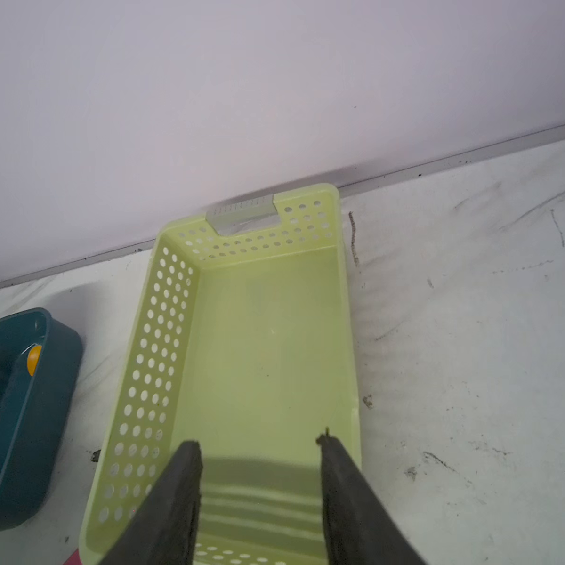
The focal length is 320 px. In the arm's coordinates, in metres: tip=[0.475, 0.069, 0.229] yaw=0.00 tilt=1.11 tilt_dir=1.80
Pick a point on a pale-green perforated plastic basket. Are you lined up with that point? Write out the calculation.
Pale-green perforated plastic basket: pixel (151, 366)
Spot straight below the gripper: (359, 483)
Gap right in the picture ≈ -0.182 m
Gap up in the picture ≈ 0.097 m
Picture right, in the arm's axes = (cos(yaw), sin(yaw)) = (cos(0.00), sin(0.00)) = (1.000, 0.000)
Picture up, in the arm's axes = (-sin(yaw), cos(yaw)) = (0.000, 1.000)
Move = gap right × picture right + gap up × picture up = -0.182 × (1.000, 0.000) + 0.097 × (0.000, 1.000) = (-0.182, 0.097) m
New position = tip + move = (0.475, 0.069) + (-0.182, 0.097) = (0.293, 0.166) m
Distance to move = √((-0.182)² + 0.097²) = 0.206 m
Lined up (within 0.02 m)? 0.206 ≥ 0.02, so no
